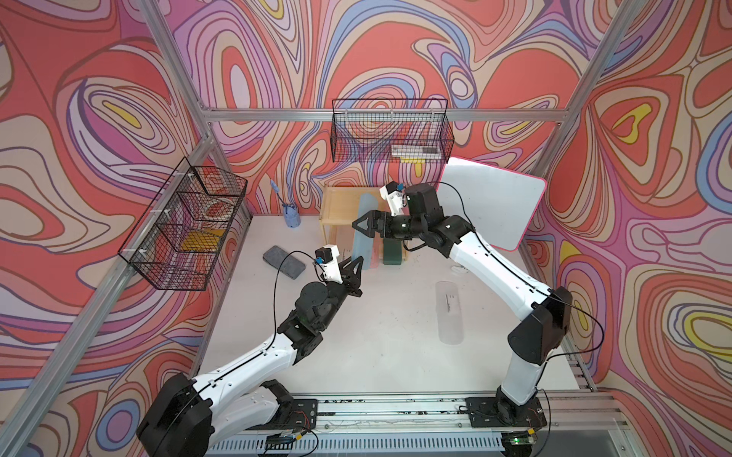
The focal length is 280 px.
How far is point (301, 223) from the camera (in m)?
1.203
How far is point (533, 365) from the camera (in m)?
0.502
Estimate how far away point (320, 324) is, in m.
0.614
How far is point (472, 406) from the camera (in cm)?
75.5
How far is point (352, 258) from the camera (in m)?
0.737
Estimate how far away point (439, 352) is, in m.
0.877
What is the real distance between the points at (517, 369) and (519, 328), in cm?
15.7
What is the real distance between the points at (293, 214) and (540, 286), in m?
0.901
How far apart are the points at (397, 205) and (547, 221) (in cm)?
68.9
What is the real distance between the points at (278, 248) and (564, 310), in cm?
92.0
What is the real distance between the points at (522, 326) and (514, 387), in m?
0.237
